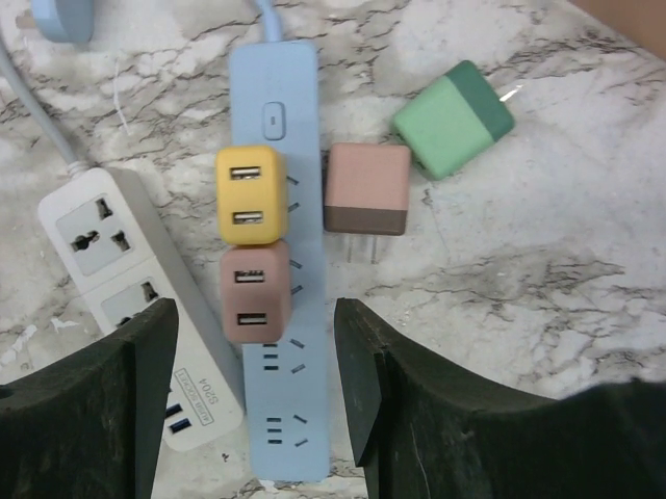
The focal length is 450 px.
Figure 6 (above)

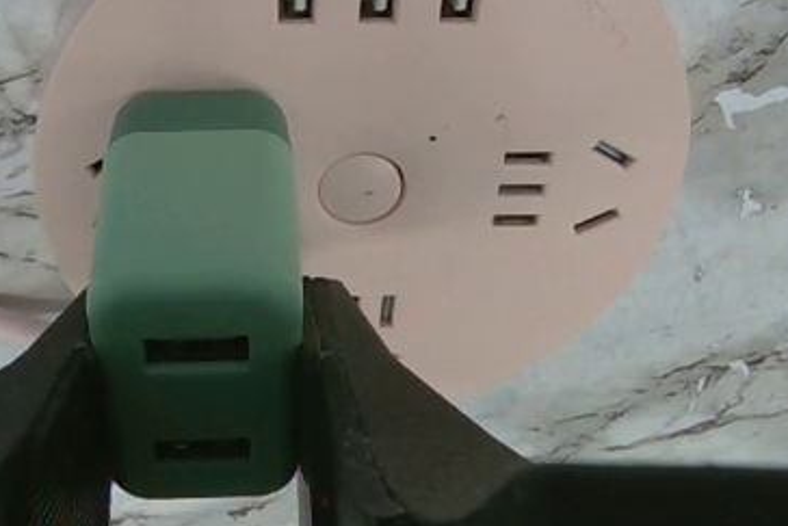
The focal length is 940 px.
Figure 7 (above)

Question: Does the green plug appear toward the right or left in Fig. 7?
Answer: left

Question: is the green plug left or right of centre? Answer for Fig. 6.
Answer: right

